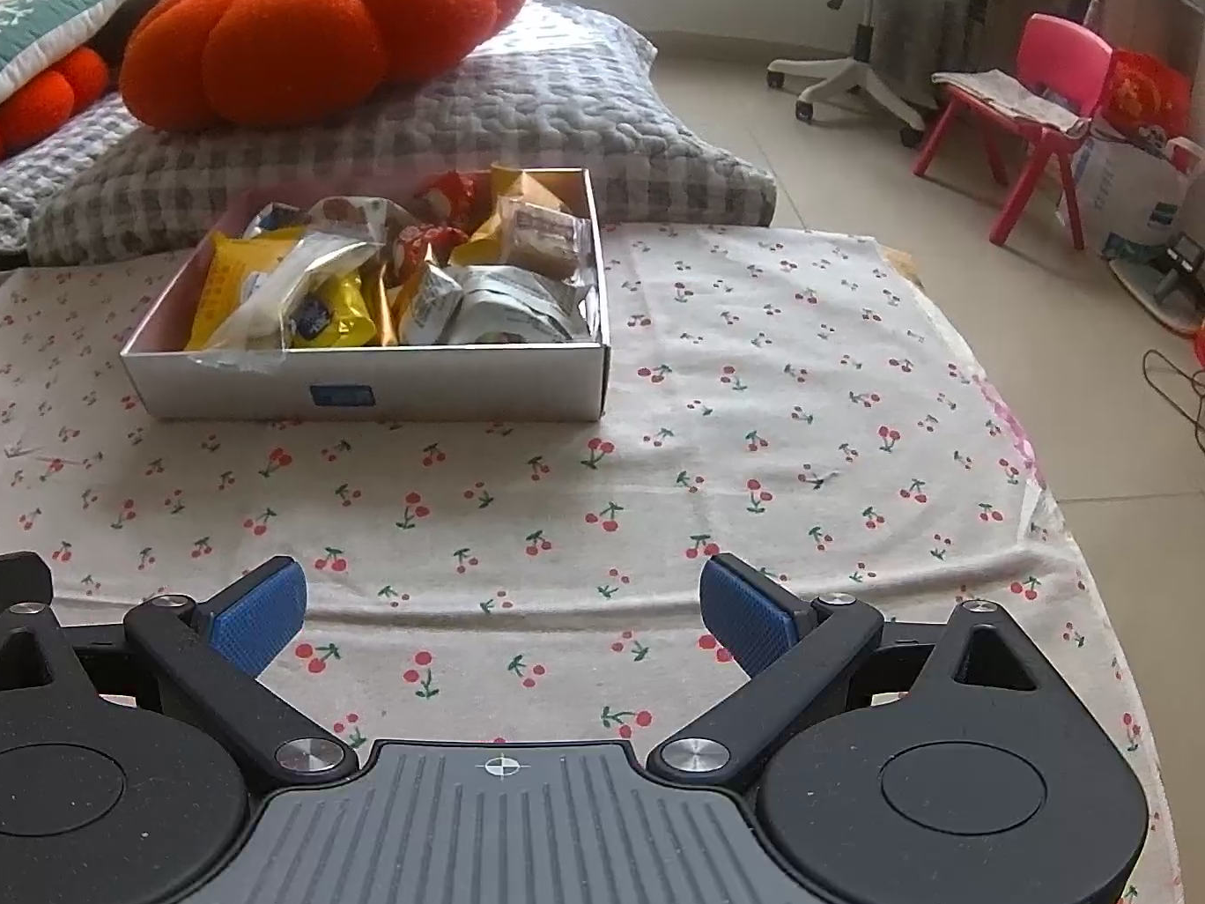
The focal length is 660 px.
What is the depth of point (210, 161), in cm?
46.8
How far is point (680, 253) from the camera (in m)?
0.428
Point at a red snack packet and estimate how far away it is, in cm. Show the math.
Pixel: (402, 255)
Edge pixels: (392, 259), (458, 229)
Size in pixels = sqrt((458 - 392)^2 + (259 - 229)^2) = 72 px
Real size ≈ 4.4 cm
Depth = focal length * real size / size in pixels = 660 * 4.4 / 72 = 40.3 cm
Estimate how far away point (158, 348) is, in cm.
34.1
